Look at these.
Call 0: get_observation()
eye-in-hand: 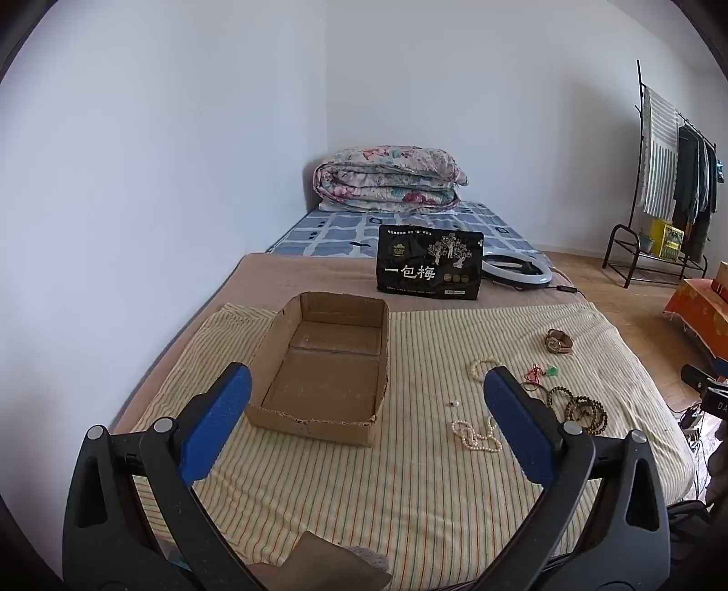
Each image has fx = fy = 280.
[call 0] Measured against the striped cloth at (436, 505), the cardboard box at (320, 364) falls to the left in the image.
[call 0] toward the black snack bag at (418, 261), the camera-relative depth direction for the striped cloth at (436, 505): farther
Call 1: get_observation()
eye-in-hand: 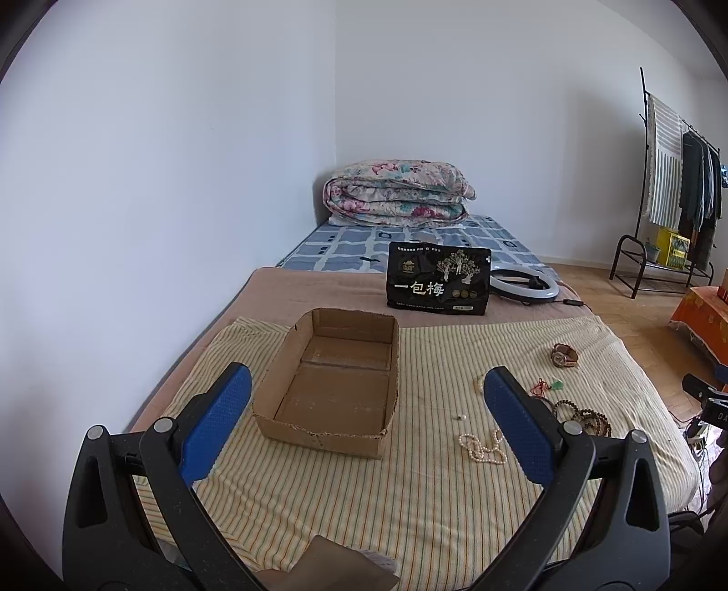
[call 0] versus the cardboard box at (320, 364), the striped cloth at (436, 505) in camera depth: closer
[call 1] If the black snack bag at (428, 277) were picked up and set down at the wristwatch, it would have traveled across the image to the right.
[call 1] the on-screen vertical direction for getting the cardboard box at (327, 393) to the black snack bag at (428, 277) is up
